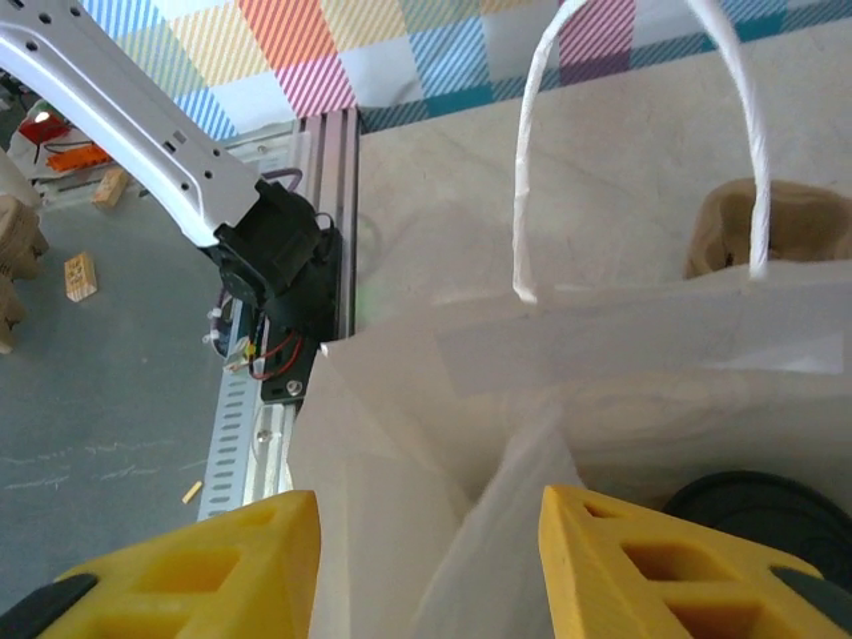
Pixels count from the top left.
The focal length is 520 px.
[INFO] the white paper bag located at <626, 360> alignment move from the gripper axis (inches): 2.8 right, 0.8 down
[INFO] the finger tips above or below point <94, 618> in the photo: above
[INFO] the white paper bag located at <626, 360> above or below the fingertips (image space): above
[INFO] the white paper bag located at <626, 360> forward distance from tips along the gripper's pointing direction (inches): 3.6
